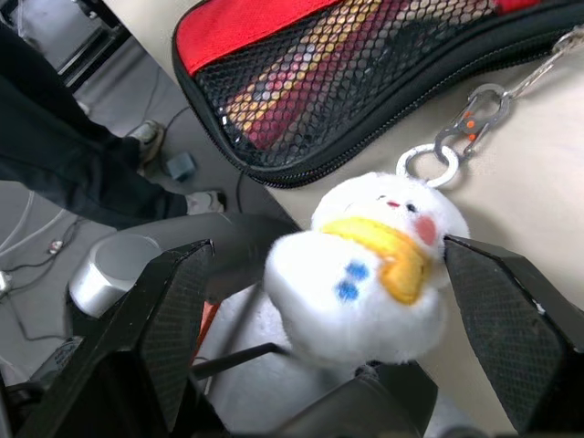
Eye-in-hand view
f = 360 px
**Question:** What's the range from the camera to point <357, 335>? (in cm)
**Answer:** Roughly 9.0 cm from the viewpoint.

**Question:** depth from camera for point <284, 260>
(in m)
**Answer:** Depth: 0.102 m.

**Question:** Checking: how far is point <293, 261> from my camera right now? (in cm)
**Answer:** I'd say 10.0 cm.

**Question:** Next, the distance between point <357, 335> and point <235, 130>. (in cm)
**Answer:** The distance is about 11.8 cm.

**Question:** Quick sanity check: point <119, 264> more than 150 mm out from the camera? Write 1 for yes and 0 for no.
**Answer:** 1

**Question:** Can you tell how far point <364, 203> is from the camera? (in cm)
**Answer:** About 11.1 cm.

